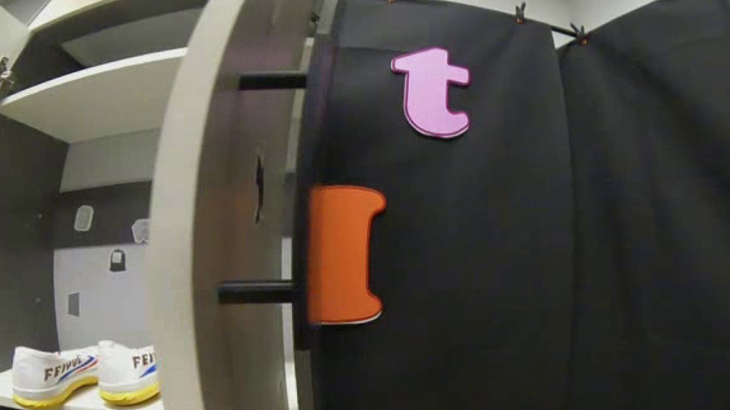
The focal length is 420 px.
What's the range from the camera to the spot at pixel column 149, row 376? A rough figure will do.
About 40 cm.
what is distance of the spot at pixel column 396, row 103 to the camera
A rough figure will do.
102 cm from the camera.
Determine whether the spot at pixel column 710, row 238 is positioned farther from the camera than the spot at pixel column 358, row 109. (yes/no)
No.
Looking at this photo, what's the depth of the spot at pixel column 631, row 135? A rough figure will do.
Estimated at 86 cm.
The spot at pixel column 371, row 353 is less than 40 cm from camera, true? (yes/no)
No.
